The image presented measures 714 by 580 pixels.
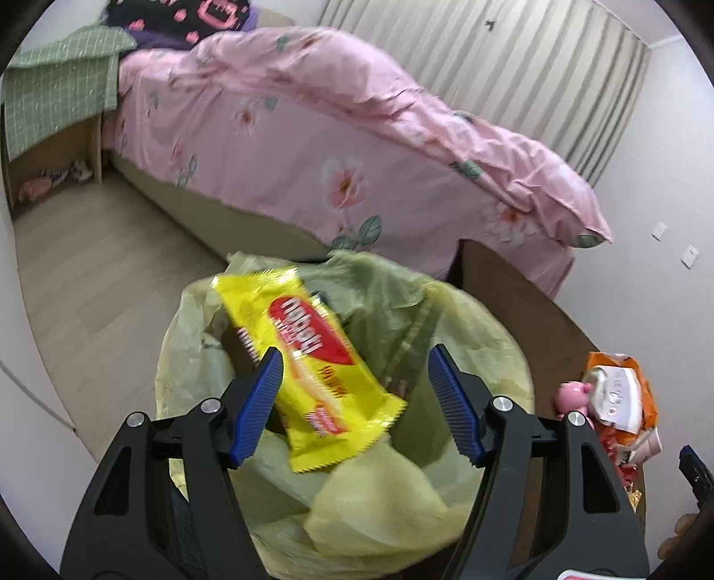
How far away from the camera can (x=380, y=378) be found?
25.4 centimetres

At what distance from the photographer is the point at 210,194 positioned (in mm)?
675

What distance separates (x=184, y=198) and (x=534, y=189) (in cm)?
94.8

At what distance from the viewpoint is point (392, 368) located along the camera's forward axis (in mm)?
253

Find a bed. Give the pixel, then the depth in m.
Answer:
(357, 147), 0.467 m

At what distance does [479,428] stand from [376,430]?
9.2 cm

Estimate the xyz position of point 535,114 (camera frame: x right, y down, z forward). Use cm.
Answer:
(139.3, -130.7, 144.9)

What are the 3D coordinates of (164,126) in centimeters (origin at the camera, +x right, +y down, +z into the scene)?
(-62.3, -52.0, 62.8)

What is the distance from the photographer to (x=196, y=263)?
0.796 m

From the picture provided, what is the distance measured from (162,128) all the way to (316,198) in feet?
2.184

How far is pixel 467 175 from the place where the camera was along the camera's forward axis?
41.5 cm

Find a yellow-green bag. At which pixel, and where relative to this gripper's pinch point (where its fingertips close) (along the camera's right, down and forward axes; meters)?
(468,338), offset (0.095, 0.010, 0.081)

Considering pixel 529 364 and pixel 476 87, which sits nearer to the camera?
pixel 529 364

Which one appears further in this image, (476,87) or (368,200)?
(476,87)

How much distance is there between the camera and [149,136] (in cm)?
67.8

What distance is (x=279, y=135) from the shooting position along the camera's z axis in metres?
0.515

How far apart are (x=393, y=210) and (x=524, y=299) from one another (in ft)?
0.940

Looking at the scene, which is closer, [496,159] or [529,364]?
[529,364]

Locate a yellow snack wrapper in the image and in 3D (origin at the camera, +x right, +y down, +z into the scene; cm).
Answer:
(307, 361), at (-2.7, 4.4, 15.4)

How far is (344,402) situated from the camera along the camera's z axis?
150 millimetres
